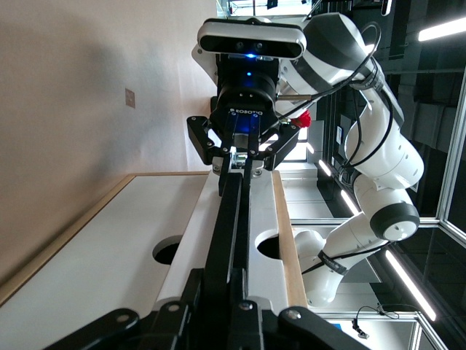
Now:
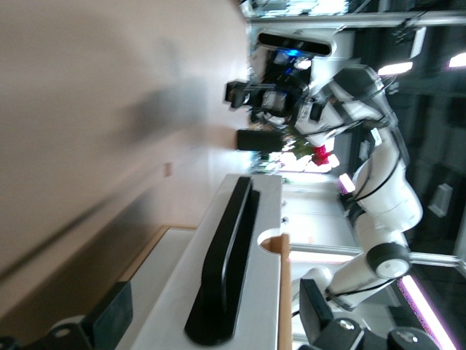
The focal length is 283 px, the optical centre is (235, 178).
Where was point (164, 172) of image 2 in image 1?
[127, 99]
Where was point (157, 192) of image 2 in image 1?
[119, 120]
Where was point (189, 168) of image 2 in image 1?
[159, 113]
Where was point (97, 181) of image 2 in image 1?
[24, 60]
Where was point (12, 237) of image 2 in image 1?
out of view
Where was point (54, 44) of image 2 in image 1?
out of view
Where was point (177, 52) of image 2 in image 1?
out of view
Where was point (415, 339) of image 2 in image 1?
on the gripper
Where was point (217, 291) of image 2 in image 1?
moved
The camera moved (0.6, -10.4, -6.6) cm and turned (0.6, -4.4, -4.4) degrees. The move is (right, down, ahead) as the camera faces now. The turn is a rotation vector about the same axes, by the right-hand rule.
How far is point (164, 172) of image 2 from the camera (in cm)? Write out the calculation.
In image 1: (127, 99)
Lens distortion: small
With the camera's turn undone = (127, 99) rotated by (-0.6, 4.4, 4.4) degrees = (158, 97)
Parallax in y = 97 - 172 = -75 px
Pixels from centre = 97 - 178 = -81 px
Depth = (focal length · move down - pixels from centre · move ahead) / parallax = (283 · (-10.4) - (-81) · (-6.6)) / (-75) = (-2943.2 - 534.6) / (-75) = -3477.8 / (-75) = 46.4 cm
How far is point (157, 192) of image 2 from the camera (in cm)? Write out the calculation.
In image 1: (119, 120)
Lens distortion: small
With the camera's turn undone = (119, 120) rotated by (-0.6, 4.4, 4.4) degrees = (148, 117)
Parallax in y = 117 - 192 = -75 px
Pixels from centre = 117 - 178 = -61 px
Depth = (focal length · move down - pixels from centre · move ahead) / parallax = (283 · (-10.4) - (-61) · (-6.6)) / (-75) = (-2943.2 - 402.6) / (-75) = -3345.8 / (-75) = 44.6 cm
